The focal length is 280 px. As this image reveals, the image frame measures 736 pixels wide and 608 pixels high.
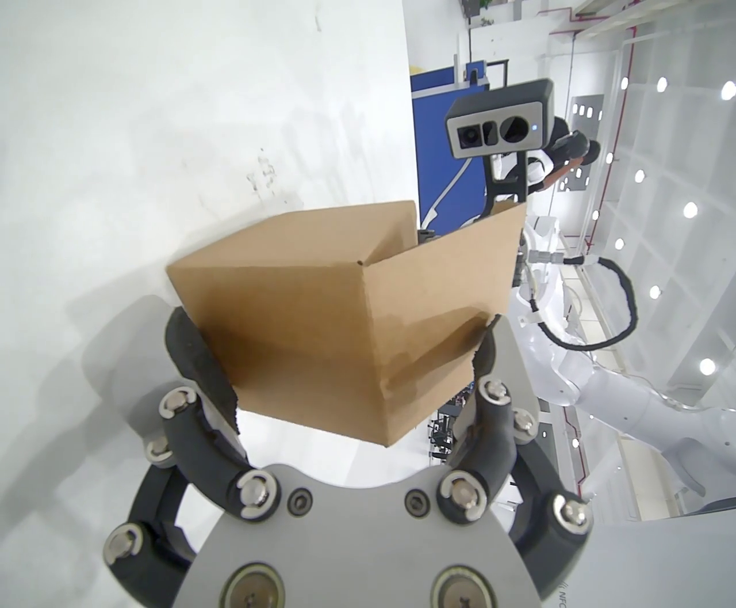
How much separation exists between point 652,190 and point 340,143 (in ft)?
26.04

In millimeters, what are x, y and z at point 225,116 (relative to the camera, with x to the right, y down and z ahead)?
(-62, -90, 124)

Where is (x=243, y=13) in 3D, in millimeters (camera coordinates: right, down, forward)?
(-57, -148, 125)

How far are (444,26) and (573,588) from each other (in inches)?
235.59

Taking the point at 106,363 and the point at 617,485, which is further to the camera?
the point at 617,485

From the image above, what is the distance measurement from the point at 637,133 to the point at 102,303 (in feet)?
28.42

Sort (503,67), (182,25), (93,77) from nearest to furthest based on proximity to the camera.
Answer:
(93,77) < (182,25) < (503,67)

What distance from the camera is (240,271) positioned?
8.9cm

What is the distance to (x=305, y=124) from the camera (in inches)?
7.13

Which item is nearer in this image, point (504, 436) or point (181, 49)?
point (504, 436)

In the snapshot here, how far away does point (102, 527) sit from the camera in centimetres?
8.4

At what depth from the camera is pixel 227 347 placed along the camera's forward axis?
0.11 metres

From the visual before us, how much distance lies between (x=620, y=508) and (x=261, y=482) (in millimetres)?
6937

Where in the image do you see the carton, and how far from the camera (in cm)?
[298, 300], 8.5 cm

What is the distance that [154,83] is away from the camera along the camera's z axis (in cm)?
9.3

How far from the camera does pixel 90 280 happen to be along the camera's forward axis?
81mm

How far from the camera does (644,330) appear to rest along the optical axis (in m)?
5.15

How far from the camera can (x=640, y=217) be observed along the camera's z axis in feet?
17.48
